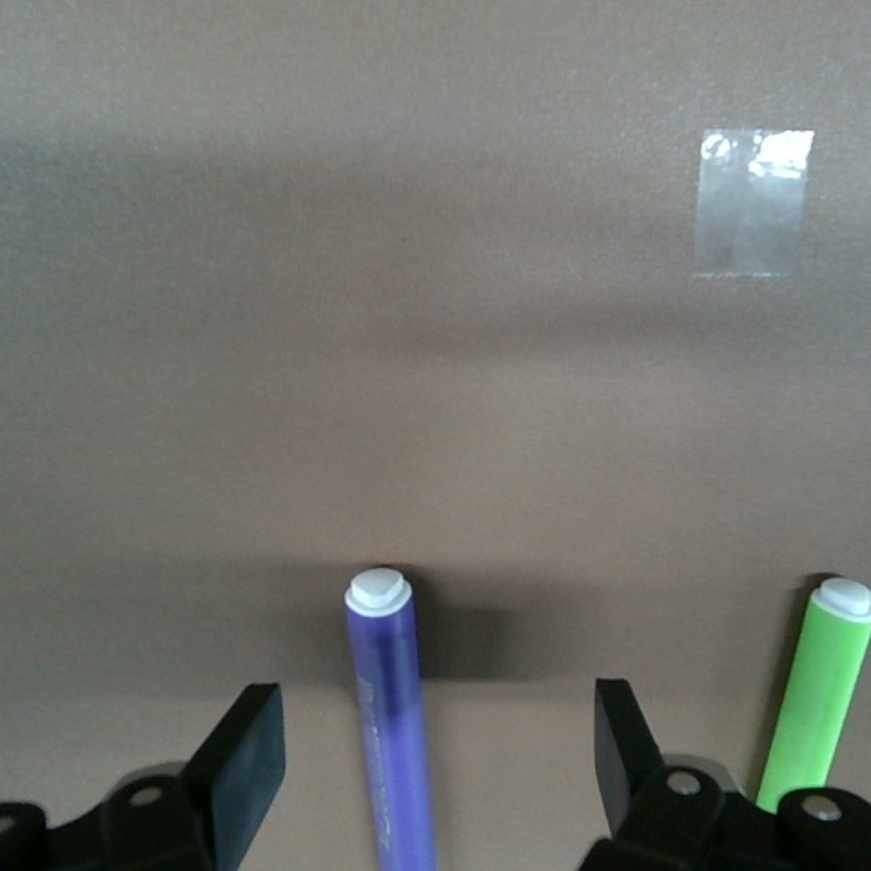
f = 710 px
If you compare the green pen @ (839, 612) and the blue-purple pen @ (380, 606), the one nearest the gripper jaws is the blue-purple pen.
